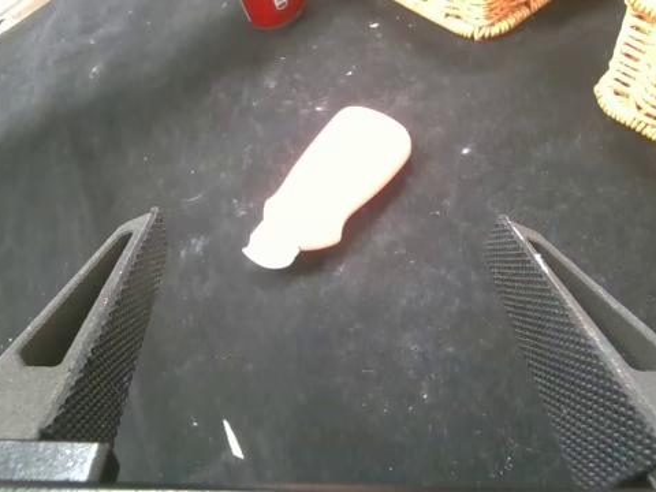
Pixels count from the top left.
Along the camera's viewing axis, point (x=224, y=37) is 42.3 cm out.
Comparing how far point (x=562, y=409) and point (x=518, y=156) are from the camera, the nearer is point (x=562, y=409).
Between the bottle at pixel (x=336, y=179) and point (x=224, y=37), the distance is 25.0 cm.
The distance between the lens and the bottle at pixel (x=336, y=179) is 26.5 cm.
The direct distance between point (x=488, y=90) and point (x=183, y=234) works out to 22.5 cm.
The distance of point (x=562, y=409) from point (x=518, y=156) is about 19.8 cm.
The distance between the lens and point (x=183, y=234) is 30.6 cm.
